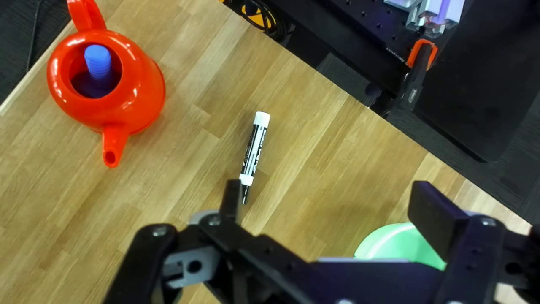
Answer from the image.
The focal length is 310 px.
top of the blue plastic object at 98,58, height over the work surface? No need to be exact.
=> Measured up from the work surface, the highest point of the blue plastic object at 98,58 is at 9 cm.
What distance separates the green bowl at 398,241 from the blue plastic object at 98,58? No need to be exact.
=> The straight-line distance between the green bowl at 398,241 and the blue plastic object at 98,58 is 40 cm.
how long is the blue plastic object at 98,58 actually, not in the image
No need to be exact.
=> The longest visible dimension of the blue plastic object at 98,58 is 4 cm.
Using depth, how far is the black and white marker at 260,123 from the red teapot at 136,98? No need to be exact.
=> A string stretched from the black and white marker at 260,123 to the red teapot at 136,98 would measure 14 cm.
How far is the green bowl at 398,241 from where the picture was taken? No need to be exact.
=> The distance between the camera and the green bowl at 398,241 comes out to 40 cm.
